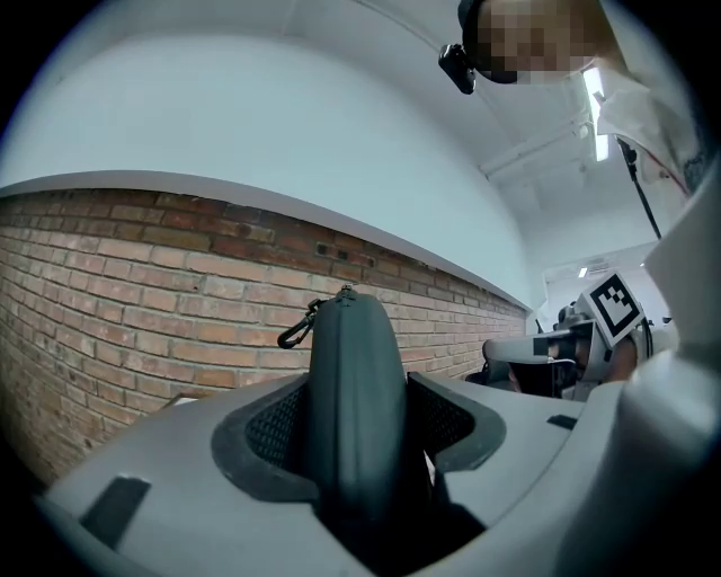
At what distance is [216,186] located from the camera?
1.024ft

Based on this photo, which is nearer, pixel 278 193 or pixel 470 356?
pixel 278 193

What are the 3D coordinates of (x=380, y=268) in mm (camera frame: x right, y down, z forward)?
(85, -92, 655)

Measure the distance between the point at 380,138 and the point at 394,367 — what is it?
84.9 cm

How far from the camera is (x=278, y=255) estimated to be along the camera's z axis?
47.5cm

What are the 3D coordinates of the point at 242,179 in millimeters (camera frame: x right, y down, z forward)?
(-276, -270, 318)

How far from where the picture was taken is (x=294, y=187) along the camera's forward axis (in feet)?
1.249

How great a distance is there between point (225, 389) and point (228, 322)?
0.595 feet

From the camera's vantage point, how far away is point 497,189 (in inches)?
59.69

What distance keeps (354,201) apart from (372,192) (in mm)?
90

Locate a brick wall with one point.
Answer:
(136,294)

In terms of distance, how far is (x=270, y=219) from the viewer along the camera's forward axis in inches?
18.56

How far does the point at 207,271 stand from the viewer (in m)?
0.371

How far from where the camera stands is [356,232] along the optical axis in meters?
0.534

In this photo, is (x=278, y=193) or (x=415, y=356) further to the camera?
(x=415, y=356)

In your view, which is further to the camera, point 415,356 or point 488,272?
point 488,272

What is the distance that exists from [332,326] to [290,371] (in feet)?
1.426

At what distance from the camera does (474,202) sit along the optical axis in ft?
3.175
